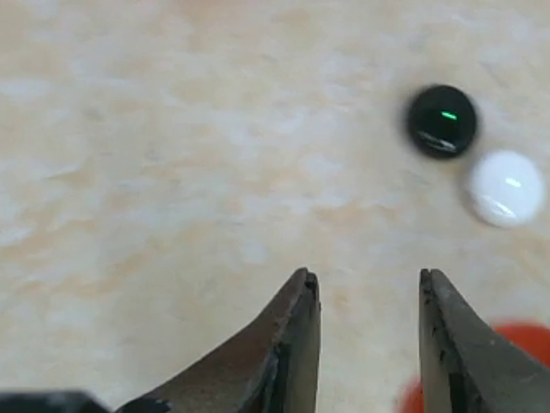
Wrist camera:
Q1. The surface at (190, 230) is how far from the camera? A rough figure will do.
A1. 36 cm

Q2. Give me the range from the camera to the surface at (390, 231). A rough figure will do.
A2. 37 cm

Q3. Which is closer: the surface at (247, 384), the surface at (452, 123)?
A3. the surface at (247, 384)

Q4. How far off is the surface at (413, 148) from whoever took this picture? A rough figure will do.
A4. 39 cm

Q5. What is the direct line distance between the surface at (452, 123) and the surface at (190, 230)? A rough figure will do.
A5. 17 cm

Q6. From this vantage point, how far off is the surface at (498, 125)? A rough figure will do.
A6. 41 cm

